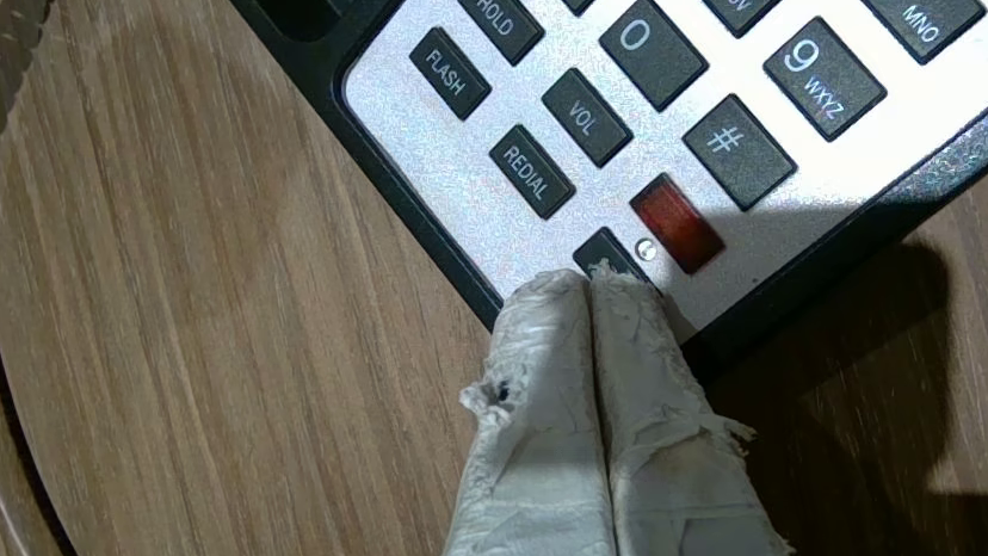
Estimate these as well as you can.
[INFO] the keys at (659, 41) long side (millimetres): 15
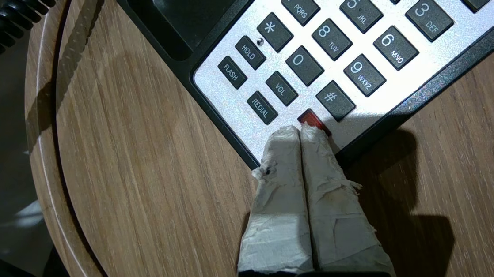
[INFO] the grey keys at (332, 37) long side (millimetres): 15
